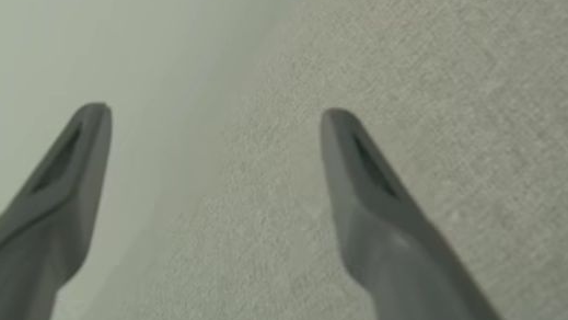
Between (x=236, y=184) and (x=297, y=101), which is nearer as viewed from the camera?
(x=297, y=101)

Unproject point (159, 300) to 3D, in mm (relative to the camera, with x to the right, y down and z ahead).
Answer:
(-98, 109, 425)

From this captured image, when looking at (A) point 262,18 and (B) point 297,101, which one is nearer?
(B) point 297,101

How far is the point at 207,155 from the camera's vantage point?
0.440 metres

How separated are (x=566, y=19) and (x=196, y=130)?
70.4 centimetres

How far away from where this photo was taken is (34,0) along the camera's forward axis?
2.206 feet

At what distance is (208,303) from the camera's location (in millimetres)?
345

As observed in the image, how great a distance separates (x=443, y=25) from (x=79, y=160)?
0.189 meters

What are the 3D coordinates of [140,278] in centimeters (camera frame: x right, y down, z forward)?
(-13.0, 10.6, 48.7)

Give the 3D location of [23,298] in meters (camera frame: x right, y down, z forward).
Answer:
(-0.034, 0.018, 0.069)

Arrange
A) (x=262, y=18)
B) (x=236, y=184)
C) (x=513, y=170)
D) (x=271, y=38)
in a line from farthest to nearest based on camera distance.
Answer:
(x=262, y=18) > (x=271, y=38) > (x=236, y=184) > (x=513, y=170)

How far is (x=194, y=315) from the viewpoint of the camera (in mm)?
357

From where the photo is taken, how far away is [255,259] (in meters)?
0.309

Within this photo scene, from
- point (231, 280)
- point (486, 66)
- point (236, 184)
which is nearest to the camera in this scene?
point (486, 66)

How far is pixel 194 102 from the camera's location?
0.815m

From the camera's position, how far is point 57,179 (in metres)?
0.084

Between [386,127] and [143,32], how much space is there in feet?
1.838

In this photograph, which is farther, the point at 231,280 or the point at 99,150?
the point at 231,280

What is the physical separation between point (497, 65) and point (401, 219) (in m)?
0.141

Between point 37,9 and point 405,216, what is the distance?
28.55 inches

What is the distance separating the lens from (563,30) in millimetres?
185

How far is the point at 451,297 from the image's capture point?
74mm
